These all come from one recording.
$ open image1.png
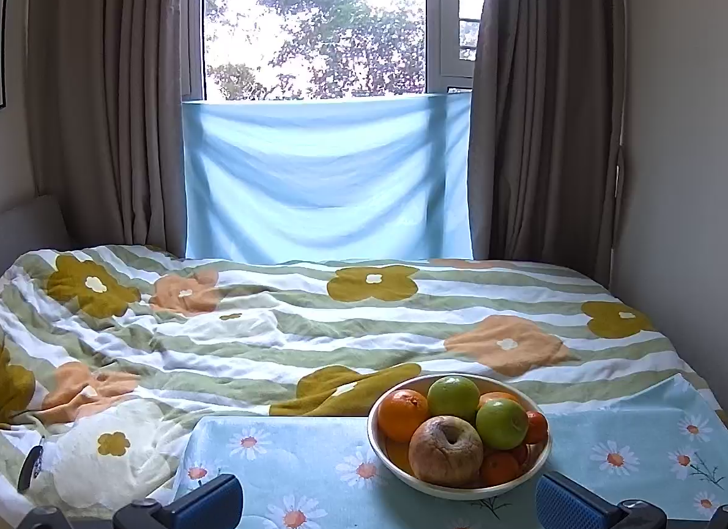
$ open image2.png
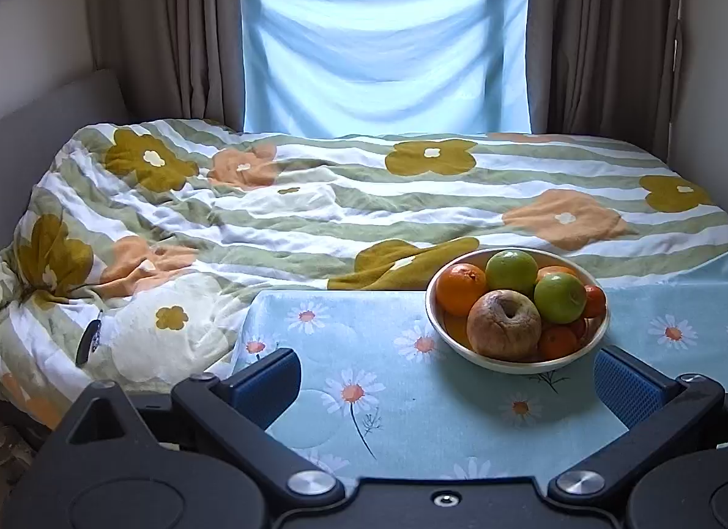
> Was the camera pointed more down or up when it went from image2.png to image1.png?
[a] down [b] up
[b]
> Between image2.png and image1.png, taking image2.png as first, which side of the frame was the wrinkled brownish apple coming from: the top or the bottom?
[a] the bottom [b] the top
[b]
